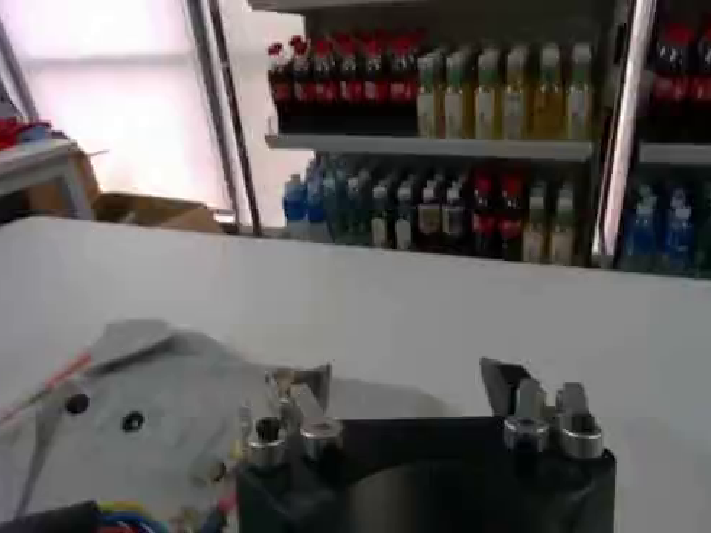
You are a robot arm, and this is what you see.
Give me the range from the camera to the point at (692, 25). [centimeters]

About 97.7 centimeters

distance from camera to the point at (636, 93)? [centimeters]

About 88.4 centimeters

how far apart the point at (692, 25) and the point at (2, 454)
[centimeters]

About 132.6 centimeters

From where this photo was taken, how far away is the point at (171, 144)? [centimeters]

About 242.0 centimeters

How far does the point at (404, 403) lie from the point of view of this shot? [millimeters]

About 331 millimeters

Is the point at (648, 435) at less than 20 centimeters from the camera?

No

